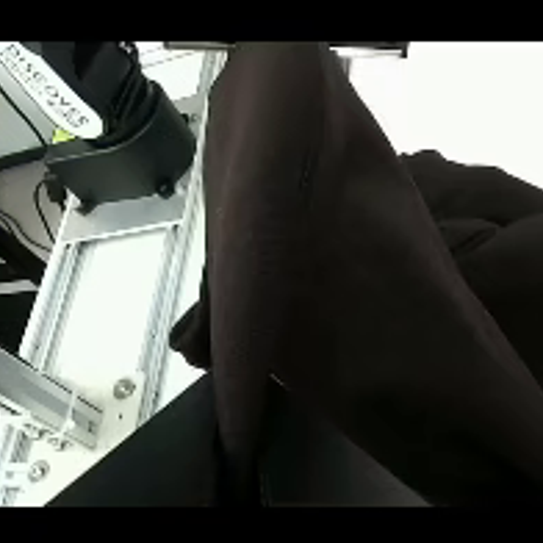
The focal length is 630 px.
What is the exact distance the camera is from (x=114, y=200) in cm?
70.0

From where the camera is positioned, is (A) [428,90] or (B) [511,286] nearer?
(B) [511,286]

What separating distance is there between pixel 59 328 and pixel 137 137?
0.681ft

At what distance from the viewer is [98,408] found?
0.540m

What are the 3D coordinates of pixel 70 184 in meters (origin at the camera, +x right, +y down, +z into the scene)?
(-0.217, -0.094, 0.681)

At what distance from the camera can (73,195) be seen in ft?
2.303

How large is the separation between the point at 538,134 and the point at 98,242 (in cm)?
44.1

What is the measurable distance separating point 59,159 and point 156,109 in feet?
0.368

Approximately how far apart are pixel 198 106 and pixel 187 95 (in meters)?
0.037

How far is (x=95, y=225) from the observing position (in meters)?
0.695

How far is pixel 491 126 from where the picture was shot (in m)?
0.575

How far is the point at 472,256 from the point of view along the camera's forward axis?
1.395 feet

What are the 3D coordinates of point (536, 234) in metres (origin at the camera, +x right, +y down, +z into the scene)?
(0.163, -0.023, 0.405)

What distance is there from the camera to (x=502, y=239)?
1.368 ft

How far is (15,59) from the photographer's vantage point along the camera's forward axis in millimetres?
552

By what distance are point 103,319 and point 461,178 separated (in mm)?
353

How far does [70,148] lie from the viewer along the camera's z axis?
0.642 meters

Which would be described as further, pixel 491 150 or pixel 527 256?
pixel 491 150

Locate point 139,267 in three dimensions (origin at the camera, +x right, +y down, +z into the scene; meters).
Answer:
(-0.133, -0.004, 0.638)

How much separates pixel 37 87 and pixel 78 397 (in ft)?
0.927
